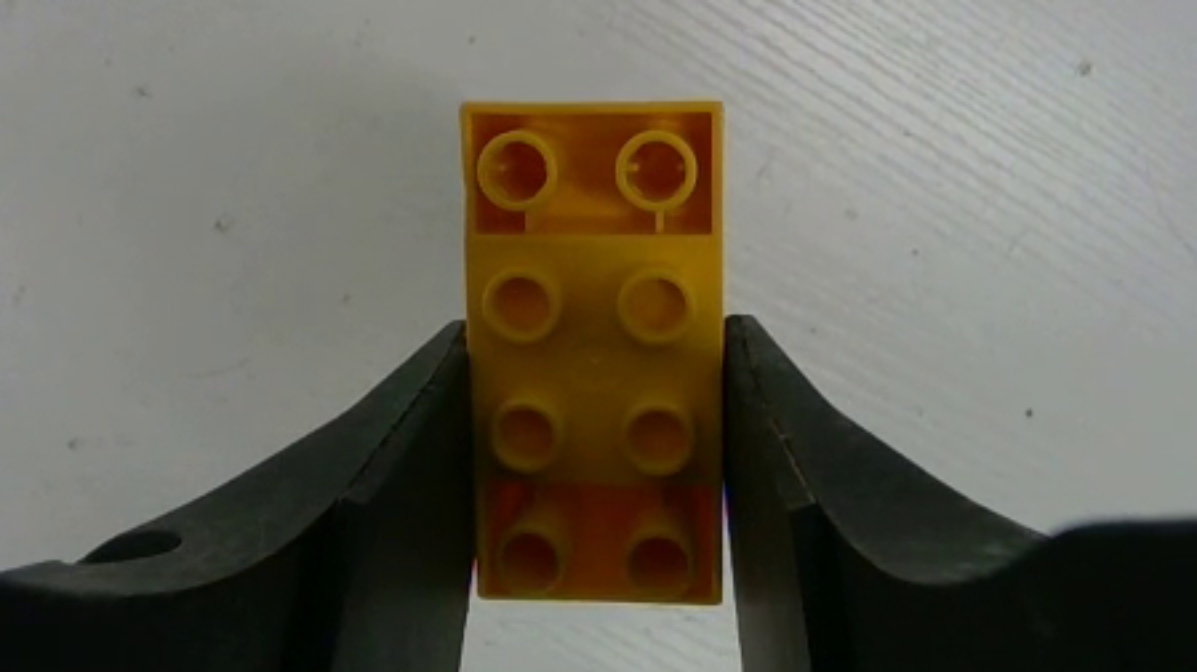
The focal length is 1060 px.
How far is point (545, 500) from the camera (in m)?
0.13
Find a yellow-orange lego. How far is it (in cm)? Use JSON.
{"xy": [593, 198], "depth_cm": 13.1}
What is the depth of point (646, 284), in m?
0.13
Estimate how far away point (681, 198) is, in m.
0.12
